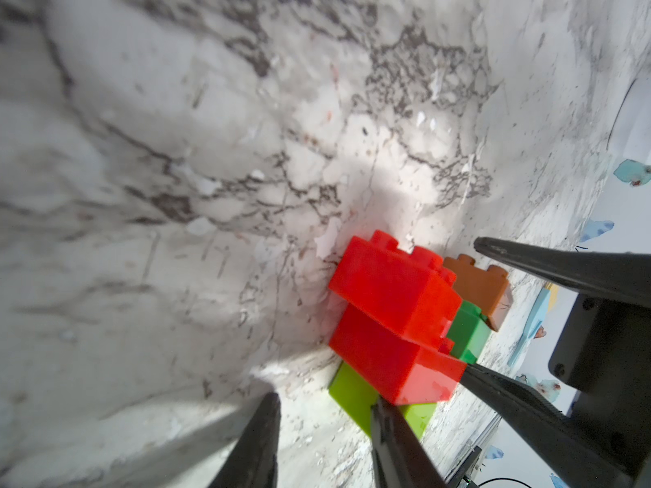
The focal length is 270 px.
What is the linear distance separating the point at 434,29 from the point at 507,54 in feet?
0.202

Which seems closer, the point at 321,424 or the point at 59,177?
the point at 59,177

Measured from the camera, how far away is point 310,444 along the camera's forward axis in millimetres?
121

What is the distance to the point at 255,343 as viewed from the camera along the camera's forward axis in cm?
8.2

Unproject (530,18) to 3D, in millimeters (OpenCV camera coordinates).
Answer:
(96, -98, 130)

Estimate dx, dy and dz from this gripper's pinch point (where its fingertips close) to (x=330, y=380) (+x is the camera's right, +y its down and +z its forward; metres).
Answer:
(0.003, 0.002, 0.021)

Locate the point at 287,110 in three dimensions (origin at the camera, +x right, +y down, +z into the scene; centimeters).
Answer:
(-0.9, -3.0, 6.6)

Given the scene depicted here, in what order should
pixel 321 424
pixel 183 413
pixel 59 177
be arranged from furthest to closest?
pixel 321 424, pixel 183 413, pixel 59 177

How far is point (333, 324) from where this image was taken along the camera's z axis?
0.105 meters

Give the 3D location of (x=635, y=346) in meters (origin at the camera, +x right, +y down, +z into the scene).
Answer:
(0.136, 0.042, 0.120)

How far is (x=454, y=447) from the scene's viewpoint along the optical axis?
0.377 meters

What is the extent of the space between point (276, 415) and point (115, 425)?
0.142 feet

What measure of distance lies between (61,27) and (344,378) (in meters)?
0.118

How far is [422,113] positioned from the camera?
0.100 metres

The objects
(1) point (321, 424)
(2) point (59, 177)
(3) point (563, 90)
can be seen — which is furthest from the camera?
(3) point (563, 90)

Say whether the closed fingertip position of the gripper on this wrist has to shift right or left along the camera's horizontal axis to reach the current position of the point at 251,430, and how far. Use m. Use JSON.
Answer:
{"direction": "left", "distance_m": 0.019}

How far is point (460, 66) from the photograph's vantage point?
0.106m

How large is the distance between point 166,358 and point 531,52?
0.656 feet

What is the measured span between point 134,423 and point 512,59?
0.634ft

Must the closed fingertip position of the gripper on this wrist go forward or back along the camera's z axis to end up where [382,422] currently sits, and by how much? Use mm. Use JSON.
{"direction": "back", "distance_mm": 19}

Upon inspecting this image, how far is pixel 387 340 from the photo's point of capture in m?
0.091

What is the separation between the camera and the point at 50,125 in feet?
0.139

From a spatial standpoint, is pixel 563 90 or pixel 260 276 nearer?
pixel 260 276

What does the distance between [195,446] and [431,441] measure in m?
0.274

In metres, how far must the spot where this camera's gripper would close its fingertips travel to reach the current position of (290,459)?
0.041

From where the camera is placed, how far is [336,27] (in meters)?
0.068
